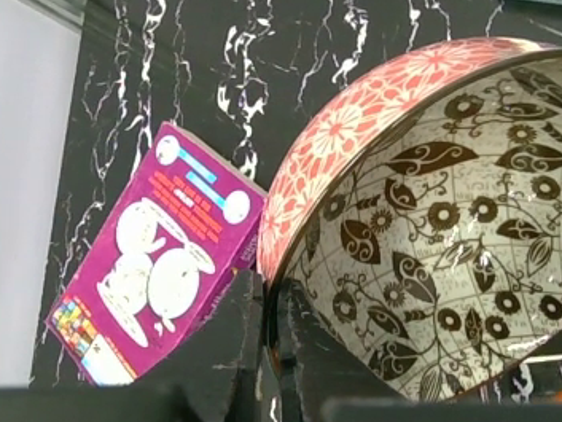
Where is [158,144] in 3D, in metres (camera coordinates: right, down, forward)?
(-0.097, -0.053, 0.492)

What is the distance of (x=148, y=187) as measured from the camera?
1.605 feet

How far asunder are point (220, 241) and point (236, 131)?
100mm

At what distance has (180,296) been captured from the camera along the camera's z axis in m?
0.44

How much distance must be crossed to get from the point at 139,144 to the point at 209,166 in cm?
12.7

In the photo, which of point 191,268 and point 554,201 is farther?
point 191,268

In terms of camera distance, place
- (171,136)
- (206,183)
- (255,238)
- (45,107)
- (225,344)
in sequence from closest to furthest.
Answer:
(225,344), (255,238), (206,183), (171,136), (45,107)

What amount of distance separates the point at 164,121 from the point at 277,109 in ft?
0.31

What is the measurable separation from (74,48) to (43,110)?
8.0 cm

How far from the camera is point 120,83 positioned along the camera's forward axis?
599 mm

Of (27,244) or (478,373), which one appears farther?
(27,244)

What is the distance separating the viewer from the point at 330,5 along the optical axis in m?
0.46

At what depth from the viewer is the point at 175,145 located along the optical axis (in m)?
0.48

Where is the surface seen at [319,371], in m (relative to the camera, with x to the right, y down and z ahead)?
(0.005, 0.022, 0.086)

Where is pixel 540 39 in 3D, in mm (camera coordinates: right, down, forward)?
(150, -100, 357)

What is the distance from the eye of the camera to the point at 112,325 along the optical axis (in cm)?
47.5

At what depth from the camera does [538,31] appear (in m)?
0.36

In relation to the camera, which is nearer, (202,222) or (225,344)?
(225,344)

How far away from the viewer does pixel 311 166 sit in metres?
0.13

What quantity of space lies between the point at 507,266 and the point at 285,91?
30.1cm

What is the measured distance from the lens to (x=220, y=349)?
9.7 centimetres

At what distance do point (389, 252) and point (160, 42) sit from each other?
447 mm

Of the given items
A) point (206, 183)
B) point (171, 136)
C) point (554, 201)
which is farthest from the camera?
point (171, 136)
